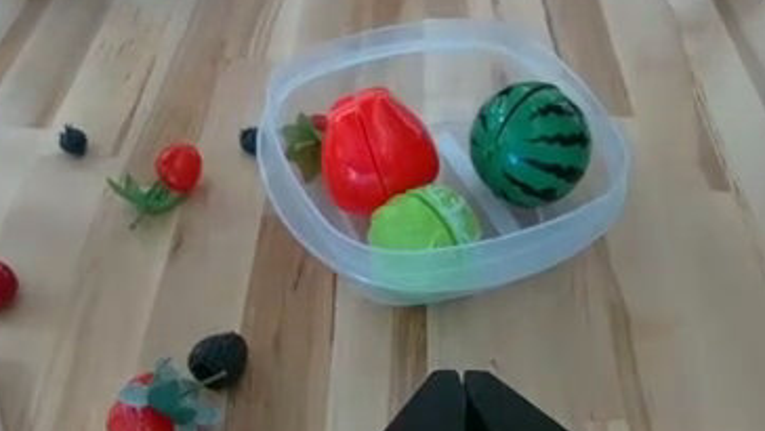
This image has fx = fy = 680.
To move the view from the striped melon over to the red fruit located at (179, 165), should the frame pan left or right?
1. right
2. left

2.

Pulling the striped melon to centre it in the picture: is the trailing edge its right or left side?
1. right
2. left

1.

If you swept your gaze across the photo from one side edge to the other, which edge, left or right, should you start from to reach the red fruit located at (179, 165) as early as possible?
1. right
2. left

2.

